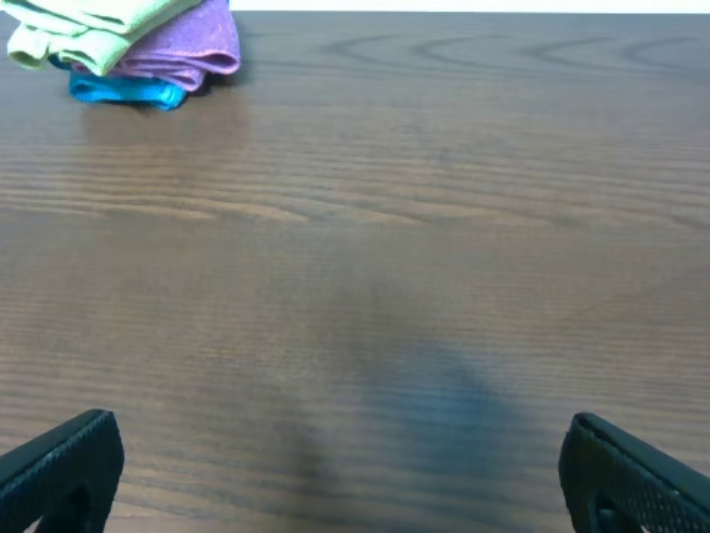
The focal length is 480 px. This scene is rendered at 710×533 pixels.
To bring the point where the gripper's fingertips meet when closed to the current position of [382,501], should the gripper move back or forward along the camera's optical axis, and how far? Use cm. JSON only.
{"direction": "forward", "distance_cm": 10.7}

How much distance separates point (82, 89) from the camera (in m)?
0.406

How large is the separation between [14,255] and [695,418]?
38.8 centimetres

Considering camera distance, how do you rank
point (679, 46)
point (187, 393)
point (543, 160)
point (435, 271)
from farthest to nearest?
1. point (679, 46)
2. point (543, 160)
3. point (435, 271)
4. point (187, 393)

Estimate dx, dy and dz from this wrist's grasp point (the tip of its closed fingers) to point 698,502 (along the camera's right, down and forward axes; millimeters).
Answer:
(49, -4, -32)

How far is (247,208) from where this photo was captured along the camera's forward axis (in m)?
0.323

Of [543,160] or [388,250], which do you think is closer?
[388,250]

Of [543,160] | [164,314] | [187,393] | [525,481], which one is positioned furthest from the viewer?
[543,160]

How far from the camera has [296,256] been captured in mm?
294

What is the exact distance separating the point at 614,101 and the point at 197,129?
1.161 ft

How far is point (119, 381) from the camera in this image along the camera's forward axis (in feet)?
0.775

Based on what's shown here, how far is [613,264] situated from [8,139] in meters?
0.454

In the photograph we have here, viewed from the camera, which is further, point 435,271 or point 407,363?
point 435,271

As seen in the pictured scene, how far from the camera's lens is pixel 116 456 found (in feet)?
0.306

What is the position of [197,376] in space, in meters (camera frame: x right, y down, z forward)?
(-0.080, 0.056, 0.239)

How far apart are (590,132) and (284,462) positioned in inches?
13.42

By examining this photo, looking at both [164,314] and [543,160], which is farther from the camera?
[543,160]

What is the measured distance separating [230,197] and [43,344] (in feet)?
0.474

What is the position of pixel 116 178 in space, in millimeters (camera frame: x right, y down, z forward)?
(-175, -64, 343)

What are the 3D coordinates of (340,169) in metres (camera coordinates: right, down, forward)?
(-0.011, -0.071, 0.352)

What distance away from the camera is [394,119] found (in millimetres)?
397

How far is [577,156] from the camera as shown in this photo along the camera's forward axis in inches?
14.42

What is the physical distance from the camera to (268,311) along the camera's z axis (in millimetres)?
266

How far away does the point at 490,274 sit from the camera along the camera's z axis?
0.940ft

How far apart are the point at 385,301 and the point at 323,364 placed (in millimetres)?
53

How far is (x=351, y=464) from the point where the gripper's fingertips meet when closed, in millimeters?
129

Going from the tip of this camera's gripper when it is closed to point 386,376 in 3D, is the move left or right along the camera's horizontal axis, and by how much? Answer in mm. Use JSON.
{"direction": "right", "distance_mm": 20}
